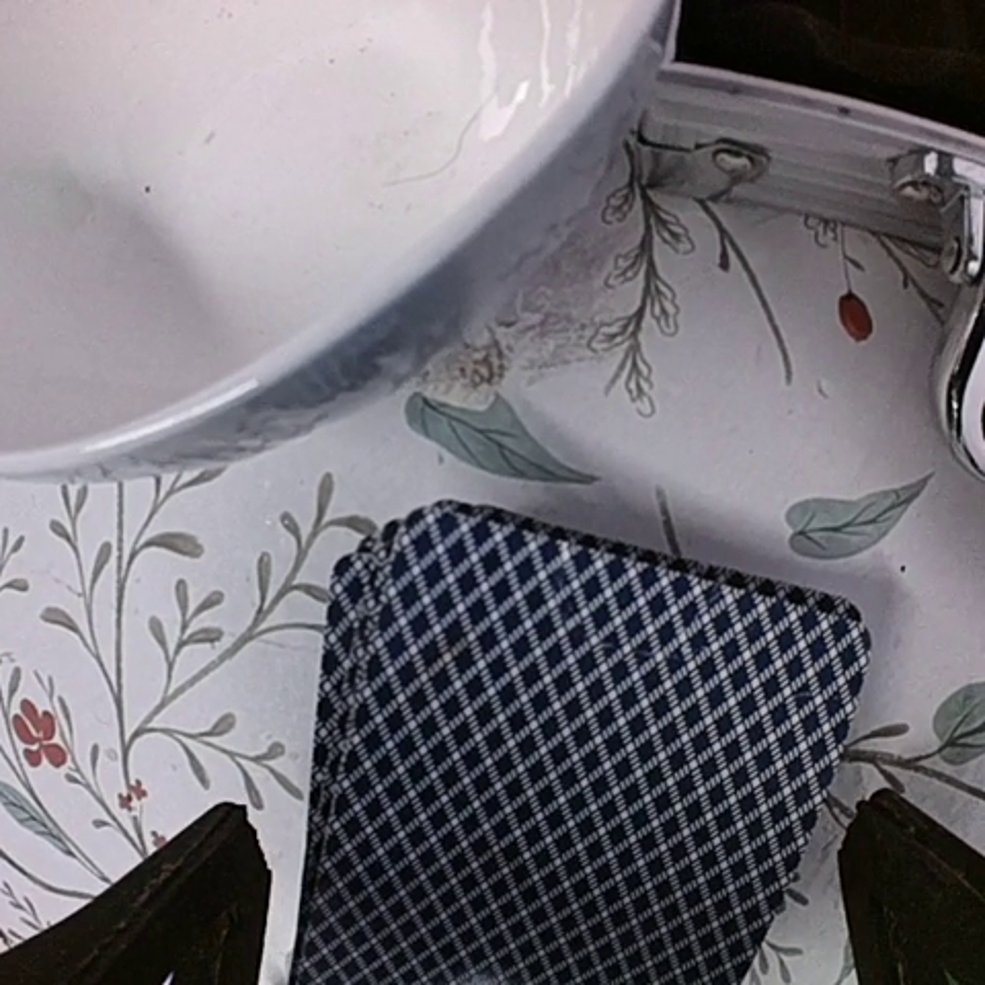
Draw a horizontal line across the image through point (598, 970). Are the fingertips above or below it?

above

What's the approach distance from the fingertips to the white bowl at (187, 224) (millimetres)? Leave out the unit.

53

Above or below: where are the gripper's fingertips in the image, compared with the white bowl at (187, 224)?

below

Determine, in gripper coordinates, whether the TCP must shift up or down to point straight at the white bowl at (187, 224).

up

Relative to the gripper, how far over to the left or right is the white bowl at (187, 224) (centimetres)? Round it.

left by 6

